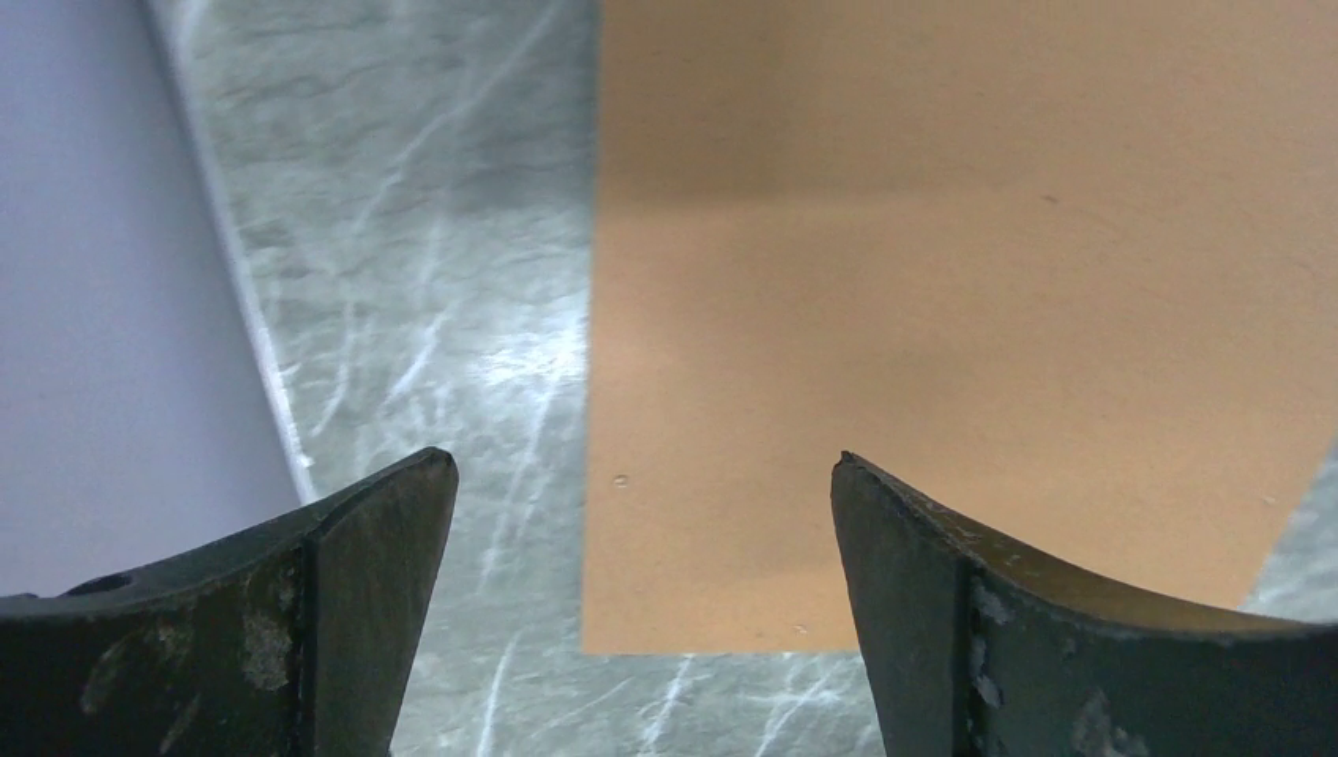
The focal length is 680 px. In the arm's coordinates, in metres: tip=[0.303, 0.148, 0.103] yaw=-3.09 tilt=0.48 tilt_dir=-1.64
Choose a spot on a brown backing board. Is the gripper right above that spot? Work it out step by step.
Brown backing board: at (967, 212)
Spot straight below the gripper: (633, 327)
Gap right in the image ~ 0.111 m
Gap up in the image ~ 0.038 m
Image right, in the arm's axes = (cos(yaw), sin(yaw)) = (cos(-3.09), sin(-3.09)) = (-0.999, -0.052)
Image up, in the arm's axes = (-sin(yaw), cos(yaw)) = (0.052, -0.999)
Move = gap right * image right + gap up * image up = 0.111 * (-0.999, -0.052) + 0.038 * (0.052, -0.999) = (-0.109, -0.044) m
Goal = tip + move = (0.303, 0.148) + (-0.109, -0.044) = (0.194, 0.104) m
Distance to move = sqrt((-0.109)**2 + (-0.044)**2) = 0.118 m
Lined up (within 0.02 m)? 0.118 >= 0.02, so no
